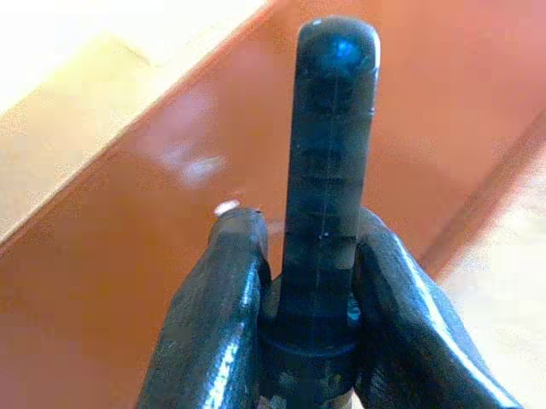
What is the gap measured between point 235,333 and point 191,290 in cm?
1.3

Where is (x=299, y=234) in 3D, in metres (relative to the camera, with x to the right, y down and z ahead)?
(0.005, 0.006, 0.062)

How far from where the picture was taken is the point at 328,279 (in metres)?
0.06

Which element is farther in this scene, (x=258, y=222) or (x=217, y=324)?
(x=258, y=222)

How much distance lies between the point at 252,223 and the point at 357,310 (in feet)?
0.10

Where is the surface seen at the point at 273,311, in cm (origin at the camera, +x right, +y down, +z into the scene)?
(0.0, 2.2, 6.6)

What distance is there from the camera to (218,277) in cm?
6.3

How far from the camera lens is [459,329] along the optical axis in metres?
0.06

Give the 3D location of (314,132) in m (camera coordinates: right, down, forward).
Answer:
(0.007, -0.012, 0.061)

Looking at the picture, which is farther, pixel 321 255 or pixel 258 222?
pixel 258 222

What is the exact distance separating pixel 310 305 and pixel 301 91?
3.9cm

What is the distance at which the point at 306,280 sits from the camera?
0.06 metres

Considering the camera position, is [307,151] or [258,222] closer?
[307,151]

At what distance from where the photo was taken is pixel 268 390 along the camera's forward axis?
68 millimetres

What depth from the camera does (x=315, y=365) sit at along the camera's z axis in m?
0.06

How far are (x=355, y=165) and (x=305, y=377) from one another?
0.133ft

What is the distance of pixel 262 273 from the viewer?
70 mm

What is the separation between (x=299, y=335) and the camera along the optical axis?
64mm

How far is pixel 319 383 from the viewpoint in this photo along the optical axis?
6.5cm

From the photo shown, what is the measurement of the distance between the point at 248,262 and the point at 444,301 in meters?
0.04
